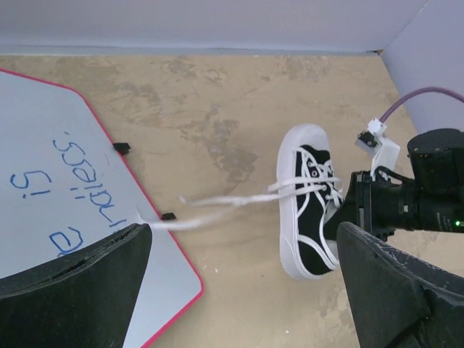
The lateral offset of the shoe at (306, 210) from the gripper fingertips is 7.4 cm to the right.
The forward offset of the shoe at (306, 210) from the gripper's fingertips along the gripper's pointing direction is 18.1 cm.
